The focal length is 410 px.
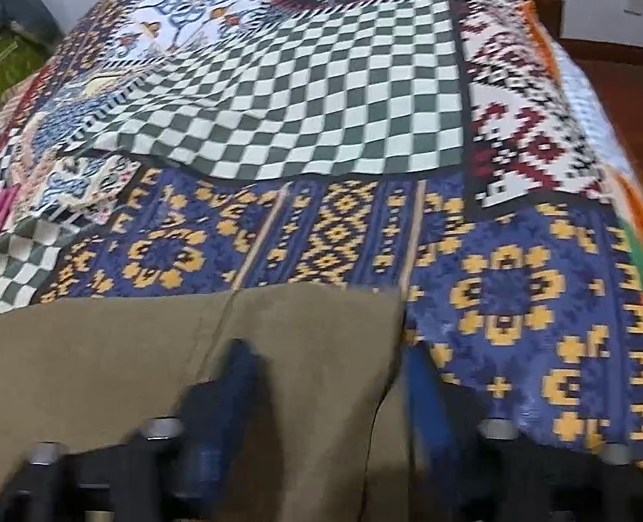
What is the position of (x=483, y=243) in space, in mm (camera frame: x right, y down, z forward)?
(64, -7, 153)

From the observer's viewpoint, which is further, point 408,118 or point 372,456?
point 408,118

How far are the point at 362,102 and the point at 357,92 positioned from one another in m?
0.01

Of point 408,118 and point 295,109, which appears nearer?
point 408,118

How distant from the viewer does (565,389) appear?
10.6 cm

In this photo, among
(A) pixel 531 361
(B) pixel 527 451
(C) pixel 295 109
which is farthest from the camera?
(C) pixel 295 109

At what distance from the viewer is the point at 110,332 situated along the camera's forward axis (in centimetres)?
13.8

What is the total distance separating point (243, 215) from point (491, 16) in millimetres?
226

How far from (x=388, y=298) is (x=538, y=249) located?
6.3cm

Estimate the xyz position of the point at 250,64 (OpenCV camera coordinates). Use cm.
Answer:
(-5.8, -15.9, 30.0)

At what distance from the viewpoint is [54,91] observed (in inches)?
15.53

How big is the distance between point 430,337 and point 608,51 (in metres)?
1.61

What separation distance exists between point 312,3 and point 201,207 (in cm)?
24.5

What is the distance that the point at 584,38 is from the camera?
1.08 m

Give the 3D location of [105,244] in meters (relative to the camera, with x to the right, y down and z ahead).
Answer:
(-0.116, -0.008, 0.198)

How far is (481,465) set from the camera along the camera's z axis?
0.07 m

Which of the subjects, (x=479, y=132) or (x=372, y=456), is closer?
(x=372, y=456)

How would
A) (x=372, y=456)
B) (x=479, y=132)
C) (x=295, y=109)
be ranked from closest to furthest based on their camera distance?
(x=372, y=456) → (x=479, y=132) → (x=295, y=109)

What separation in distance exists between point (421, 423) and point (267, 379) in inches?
1.71

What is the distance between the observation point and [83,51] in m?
0.42

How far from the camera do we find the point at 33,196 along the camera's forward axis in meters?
0.23

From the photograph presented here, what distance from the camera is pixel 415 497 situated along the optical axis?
0.09 m

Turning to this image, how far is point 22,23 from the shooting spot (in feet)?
3.42
